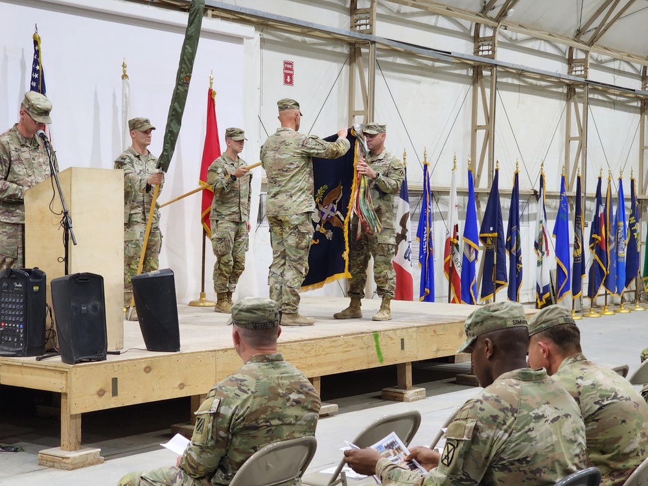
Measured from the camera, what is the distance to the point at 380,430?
3.16m

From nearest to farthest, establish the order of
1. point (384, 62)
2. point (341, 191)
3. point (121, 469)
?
point (121, 469), point (341, 191), point (384, 62)

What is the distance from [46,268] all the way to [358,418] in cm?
237

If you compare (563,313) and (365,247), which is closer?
(563,313)

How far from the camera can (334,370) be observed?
236 inches

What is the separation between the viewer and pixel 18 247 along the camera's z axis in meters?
5.38

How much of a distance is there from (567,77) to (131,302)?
10037mm

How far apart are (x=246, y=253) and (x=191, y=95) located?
67.5 inches

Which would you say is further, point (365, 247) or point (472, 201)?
point (472, 201)

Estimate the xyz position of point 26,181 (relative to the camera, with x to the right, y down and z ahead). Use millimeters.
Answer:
(-1843, -379, 5363)

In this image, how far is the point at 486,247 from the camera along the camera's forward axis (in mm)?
12406

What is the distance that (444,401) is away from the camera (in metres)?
6.68

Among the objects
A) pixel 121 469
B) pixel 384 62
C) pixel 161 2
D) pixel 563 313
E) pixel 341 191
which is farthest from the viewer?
pixel 384 62

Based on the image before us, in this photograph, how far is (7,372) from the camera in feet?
15.6

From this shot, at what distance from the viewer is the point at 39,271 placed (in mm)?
4758

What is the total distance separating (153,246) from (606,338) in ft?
21.1

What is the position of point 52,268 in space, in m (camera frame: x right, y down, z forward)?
(-1.54, 0.15, 4.91)

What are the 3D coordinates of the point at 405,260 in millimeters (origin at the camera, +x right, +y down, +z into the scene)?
(1008, 213, 10734)

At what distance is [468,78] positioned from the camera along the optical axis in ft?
43.5

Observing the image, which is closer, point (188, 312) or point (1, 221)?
point (1, 221)

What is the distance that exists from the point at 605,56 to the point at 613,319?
16.6 feet

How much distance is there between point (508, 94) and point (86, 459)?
35.6 feet

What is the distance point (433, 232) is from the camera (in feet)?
41.2
